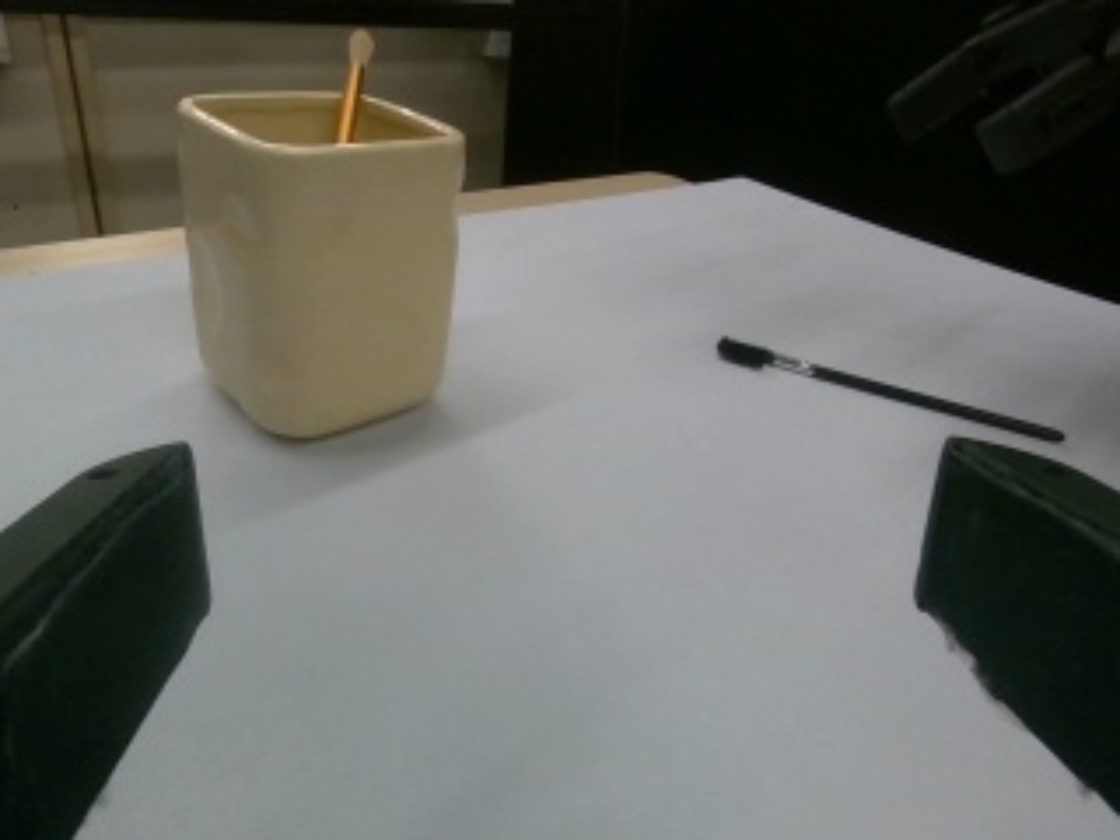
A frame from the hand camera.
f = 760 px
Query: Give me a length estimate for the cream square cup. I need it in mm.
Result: 137 millimetres
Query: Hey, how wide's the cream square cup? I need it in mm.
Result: 96 millimetres
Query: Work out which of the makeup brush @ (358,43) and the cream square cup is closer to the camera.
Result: the cream square cup
